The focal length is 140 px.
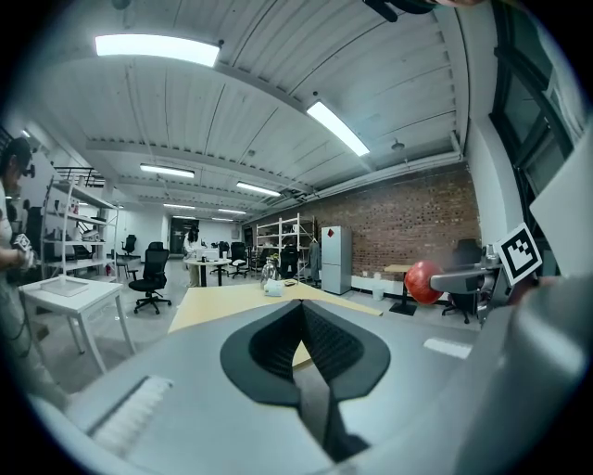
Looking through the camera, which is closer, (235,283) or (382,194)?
(382,194)

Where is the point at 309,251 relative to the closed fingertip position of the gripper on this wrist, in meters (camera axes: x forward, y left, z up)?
(3.477, -0.301, -0.388)

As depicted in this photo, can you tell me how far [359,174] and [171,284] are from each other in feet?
17.71

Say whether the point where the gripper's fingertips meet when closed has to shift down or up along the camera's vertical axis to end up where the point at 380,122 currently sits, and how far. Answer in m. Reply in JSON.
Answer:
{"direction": "up", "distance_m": 1.688}

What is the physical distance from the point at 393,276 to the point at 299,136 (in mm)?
3152

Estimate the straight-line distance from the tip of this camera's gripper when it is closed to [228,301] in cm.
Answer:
92.9

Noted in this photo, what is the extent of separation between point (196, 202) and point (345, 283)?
5690 mm

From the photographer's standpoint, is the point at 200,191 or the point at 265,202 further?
the point at 265,202

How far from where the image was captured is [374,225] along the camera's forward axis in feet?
9.28

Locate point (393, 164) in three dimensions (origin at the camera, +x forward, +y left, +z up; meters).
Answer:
(2.543, -2.101, 1.550)

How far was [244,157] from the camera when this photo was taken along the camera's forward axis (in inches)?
99.19

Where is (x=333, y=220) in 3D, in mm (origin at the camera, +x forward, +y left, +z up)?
(3674, -942, 391)

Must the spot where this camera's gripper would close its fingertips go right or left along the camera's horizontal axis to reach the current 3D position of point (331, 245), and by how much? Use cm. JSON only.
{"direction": "right", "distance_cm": 71.9}

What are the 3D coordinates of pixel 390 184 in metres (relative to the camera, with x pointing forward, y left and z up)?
(2.573, -1.975, 1.084)

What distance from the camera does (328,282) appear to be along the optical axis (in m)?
2.98

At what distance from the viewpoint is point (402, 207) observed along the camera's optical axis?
94.23 inches

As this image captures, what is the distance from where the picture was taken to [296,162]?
2.81 meters

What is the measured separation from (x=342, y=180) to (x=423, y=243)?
97.59 inches

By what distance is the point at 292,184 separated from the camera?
11.842 feet

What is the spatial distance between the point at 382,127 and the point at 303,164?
1715 millimetres

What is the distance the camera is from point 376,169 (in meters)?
2.76

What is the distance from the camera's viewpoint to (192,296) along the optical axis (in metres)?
0.79

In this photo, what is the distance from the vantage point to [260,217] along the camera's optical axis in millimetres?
5686

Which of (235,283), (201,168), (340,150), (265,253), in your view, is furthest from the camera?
(265,253)

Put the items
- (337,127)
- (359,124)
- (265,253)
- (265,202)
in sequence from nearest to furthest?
1. (337,127)
2. (359,124)
3. (265,253)
4. (265,202)

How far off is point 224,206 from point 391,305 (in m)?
5.97

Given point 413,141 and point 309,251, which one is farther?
point 309,251
